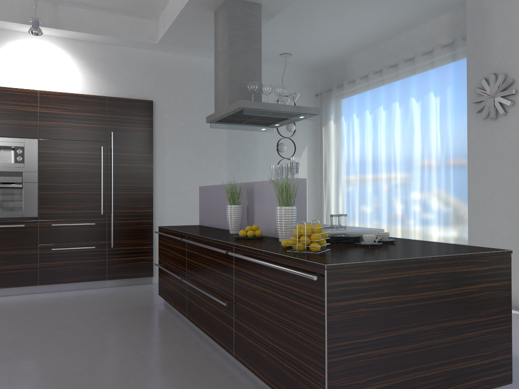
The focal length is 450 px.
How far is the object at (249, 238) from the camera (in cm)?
341.0
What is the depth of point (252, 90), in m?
4.44
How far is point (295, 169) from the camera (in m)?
3.28
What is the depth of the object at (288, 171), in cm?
338.9
